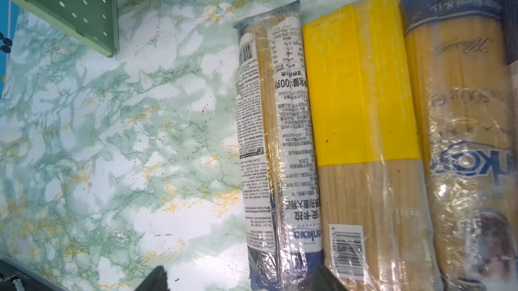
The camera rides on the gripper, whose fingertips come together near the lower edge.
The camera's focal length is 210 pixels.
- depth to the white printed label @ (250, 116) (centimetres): 20.8
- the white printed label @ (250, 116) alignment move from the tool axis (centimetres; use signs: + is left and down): (-1.5, -3.1)
